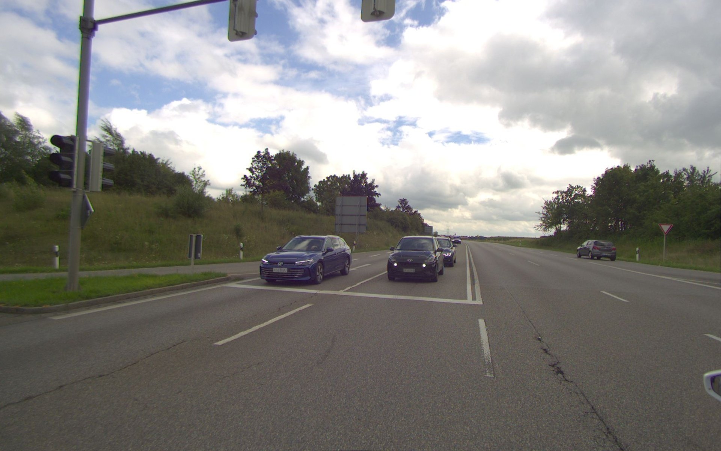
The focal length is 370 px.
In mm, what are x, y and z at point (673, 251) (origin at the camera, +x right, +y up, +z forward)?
(24963, -1794, 29705)

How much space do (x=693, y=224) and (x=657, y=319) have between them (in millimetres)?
35769

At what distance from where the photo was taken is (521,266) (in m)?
17.5

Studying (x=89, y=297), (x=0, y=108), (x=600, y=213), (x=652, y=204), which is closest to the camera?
(x=89, y=297)

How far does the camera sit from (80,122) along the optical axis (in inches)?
333

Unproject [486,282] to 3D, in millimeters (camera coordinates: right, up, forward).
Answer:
(3756, -1587, 11279)

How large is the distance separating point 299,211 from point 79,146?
33723mm

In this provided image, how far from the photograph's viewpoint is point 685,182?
149ft

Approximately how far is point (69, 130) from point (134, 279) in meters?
3.64

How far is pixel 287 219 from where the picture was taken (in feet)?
116

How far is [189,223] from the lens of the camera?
2619 centimetres

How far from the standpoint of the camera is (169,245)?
22.9 metres

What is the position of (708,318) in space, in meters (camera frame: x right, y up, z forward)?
(6.41, -1.61, 6.87)

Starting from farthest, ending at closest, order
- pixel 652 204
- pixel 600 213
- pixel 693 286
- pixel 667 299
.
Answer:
pixel 600 213 > pixel 652 204 > pixel 693 286 > pixel 667 299

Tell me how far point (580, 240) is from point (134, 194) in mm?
54518

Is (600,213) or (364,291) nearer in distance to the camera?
(364,291)

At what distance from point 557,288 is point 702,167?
5049cm

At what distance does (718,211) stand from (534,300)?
33.6m

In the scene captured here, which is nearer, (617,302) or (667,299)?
(617,302)

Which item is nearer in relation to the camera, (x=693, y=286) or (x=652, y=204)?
(x=693, y=286)

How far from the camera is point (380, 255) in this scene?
80.7 ft

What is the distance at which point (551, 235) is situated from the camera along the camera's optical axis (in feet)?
208

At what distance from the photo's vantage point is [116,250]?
68.5 ft
